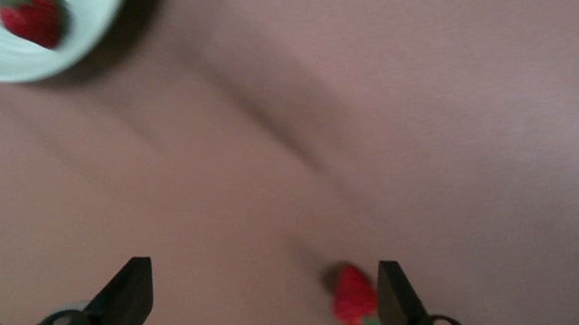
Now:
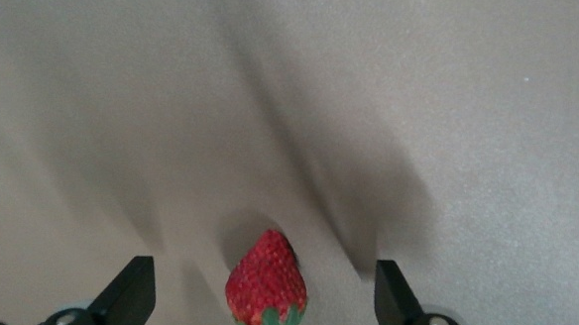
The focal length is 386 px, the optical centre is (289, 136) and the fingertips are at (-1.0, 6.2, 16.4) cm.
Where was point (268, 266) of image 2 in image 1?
[358, 291]
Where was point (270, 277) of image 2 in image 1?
[361, 298]
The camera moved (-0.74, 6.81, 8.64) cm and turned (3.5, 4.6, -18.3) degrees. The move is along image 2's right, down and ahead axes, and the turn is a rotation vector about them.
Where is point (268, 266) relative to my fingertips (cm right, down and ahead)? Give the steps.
Match in image 1: (358, 291)
Lens distortion: small
Corrected for the turn = (358, 291) rotated by (-3.5, -4.6, 18.3) degrees = (272, 327)
Disparity in y = 327 - 266 = 61 px
Pixels from centre = 327 - 136 = 191 px
Depth = (focal length * move down - pixels from centre * move ahead) / disparity = (386 * 6.81 - 191 * 8.64) / 61 = (2628.66 - 1650.24) / 61 = 978.42 / 61 = 16.0 cm
Right of the camera = (x - centre x) * depth / focal length = (268 - 289) * 16.0 / 386 = -0.9 cm
Down from the camera = (y - centre y) * depth / focal length = (266 - 136) * 16.0 / 386 = 5.4 cm
From the fingertips = (right, down, depth) - fingertips = (-0.9, 5.4, 16.0) - (-1.0, 6.2, 16.4) = (0.1, -0.8, -0.4) cm
Would closing now pinch that exact spot? yes
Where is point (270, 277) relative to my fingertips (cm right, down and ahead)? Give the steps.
Match in image 1: (361, 298)
Lens distortion: small
Corrected for the turn = (361, 298) rotated by (-3.5, -4.6, 18.3) degrees = (272, 335)
Disparity in y = 335 - 277 = 58 px
Pixels from centre = 335 - 136 = 199 px
Depth = (focal length * move down - pixels from centre * move ahead) / disparity = (386 * 6.81 - 199 * 8.64) / 58 = (2628.66 - 1719.36) / 58 = 909.3 / 58 = 15.7 cm
Right of the camera = (x - centre x) * depth / focal length = (270 - 289) * 15.7 / 386 = -0.8 cm
Down from the camera = (y - centre y) * depth / focal length = (277 - 136) * 15.7 / 386 = 5.7 cm
From the fingertips = (right, down, depth) - fingertips = (-0.8, 5.7, 15.7) - (-1.0, 6.2, 16.4) = (0.2, -0.5, -0.7) cm
Would closing now pinch that exact spot? yes
